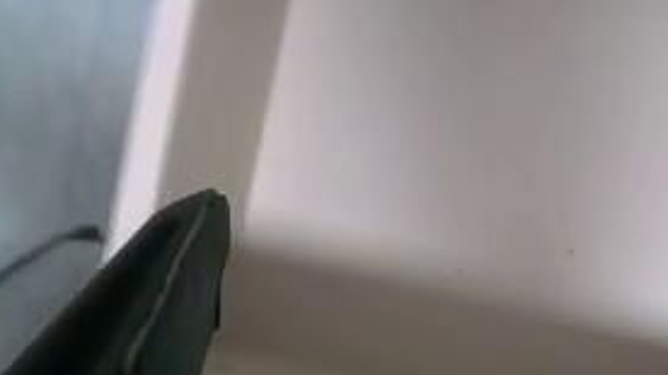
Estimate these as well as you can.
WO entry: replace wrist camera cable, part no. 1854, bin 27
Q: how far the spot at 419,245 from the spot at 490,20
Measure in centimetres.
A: Approx. 14.3 cm
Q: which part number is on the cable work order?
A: Part no. 1854
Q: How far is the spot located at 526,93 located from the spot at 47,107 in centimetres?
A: Approx. 61.9 cm
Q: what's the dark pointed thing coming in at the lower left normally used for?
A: Probably gripping objects, as a gripper finger
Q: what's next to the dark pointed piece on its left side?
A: A thin dark cable-like thing is to the left of it, against the grey background.
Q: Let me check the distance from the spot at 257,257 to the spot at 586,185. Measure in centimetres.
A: Approx. 20.7 cm
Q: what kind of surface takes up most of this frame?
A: It's a smooth, plain, whitish surface with a raised edge, partly in shadow.
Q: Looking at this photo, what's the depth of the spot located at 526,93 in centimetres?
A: Approx. 47.5 cm
